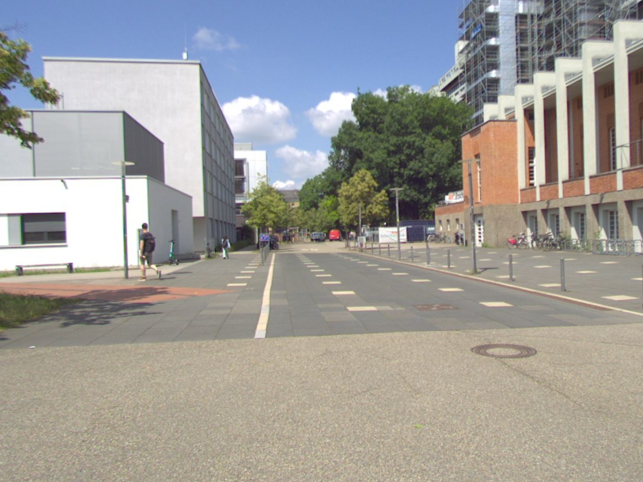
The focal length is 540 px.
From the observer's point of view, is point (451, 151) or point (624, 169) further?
point (451, 151)

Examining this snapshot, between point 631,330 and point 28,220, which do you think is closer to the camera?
point 631,330

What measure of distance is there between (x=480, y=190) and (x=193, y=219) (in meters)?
24.0

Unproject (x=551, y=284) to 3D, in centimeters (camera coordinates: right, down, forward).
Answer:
(633, 116, 1448)

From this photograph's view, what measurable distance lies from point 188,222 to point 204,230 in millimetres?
7677

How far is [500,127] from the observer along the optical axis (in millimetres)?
38032

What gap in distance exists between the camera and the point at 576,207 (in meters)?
30.7

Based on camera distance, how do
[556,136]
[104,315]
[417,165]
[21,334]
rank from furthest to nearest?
[417,165], [556,136], [104,315], [21,334]

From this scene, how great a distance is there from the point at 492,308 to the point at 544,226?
89.6 feet

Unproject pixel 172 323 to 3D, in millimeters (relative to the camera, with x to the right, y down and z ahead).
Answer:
(-2477, 1348, 9396)

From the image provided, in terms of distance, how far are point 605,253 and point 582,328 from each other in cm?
2049

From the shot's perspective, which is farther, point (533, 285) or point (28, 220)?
point (28, 220)

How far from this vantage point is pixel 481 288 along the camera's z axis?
14.4 metres

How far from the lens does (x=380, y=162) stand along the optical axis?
65.1m

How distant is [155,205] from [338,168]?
1865 inches

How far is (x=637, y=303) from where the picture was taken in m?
10.2

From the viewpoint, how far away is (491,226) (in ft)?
125

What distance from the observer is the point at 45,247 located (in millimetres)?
27693

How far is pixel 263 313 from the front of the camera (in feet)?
34.4

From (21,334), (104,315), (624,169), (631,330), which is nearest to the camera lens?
(631,330)

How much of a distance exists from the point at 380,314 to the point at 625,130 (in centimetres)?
2249

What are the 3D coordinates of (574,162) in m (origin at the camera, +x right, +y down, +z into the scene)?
(16.96, -5.12, 35.05)

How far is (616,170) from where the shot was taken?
30.6m
